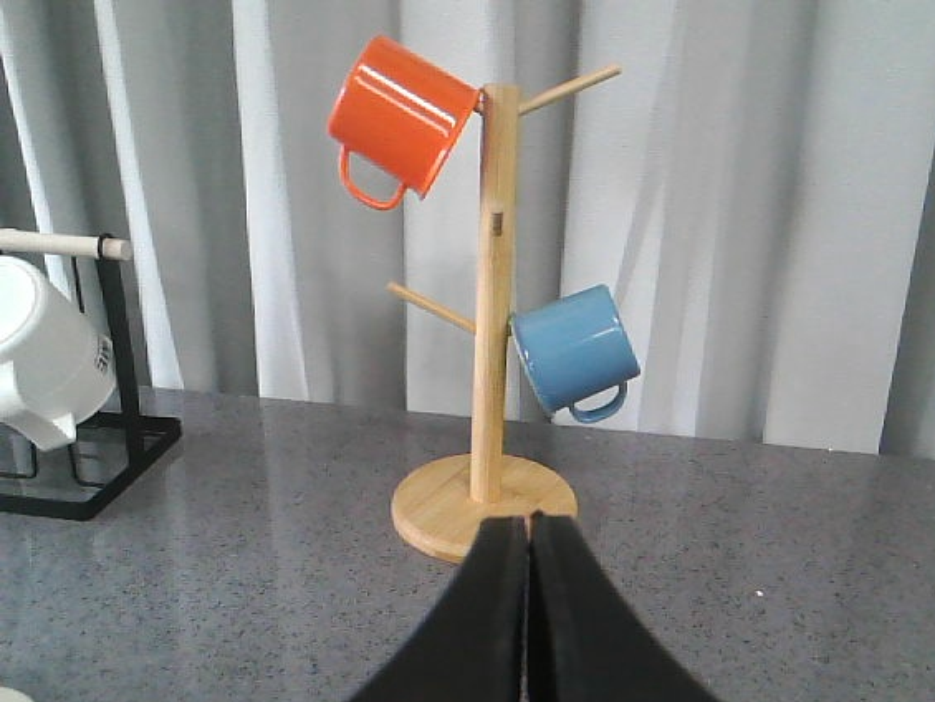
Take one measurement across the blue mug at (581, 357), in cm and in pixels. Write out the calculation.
Physical span ~ 6.8 cm
Edges: (527, 379), (628, 339)
Span in the image = sqrt((628 - 527)**2 + (379 - 339)**2) = 109 px
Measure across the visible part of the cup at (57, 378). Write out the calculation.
Physical span ~ 10.0 cm
Edges: (57, 290), (57, 447)
Span in the image = 447 - 290 = 157 px
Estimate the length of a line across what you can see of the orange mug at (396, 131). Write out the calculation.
Physical span ~ 6.8 cm
Edges: (338, 99), (443, 158)
Span in the image = sqrt((443 - 338)**2 + (158 - 99)**2) = 120 px
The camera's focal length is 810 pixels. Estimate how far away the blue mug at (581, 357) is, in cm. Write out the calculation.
Distance = focal length * physical span / span in the image = 810 * 6.8 / 109 = 50.5 cm
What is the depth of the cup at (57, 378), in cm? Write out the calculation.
Distance = focal length * physical span / span in the image = 810 * 10.0 / 157 = 51.6 cm
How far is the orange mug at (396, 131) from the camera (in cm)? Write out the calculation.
Distance = focal length * physical span / span in the image = 810 * 6.8 / 120 = 45.9 cm
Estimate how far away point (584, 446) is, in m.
0.680
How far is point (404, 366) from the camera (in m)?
0.745
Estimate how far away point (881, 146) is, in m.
0.586
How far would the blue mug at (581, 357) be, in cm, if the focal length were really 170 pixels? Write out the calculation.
Distance = focal length * physical span / span in the image = 170 * 6.8 / 109 = 10.6 cm
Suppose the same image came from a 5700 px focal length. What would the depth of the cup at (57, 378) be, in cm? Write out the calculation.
Distance = focal length * physical span / span in the image = 5700 * 10.0 / 157 = 363.1 cm
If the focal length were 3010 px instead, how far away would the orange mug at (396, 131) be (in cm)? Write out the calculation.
Distance = focal length * physical span / span in the image = 3010 * 6.8 / 120 = 170.6 cm
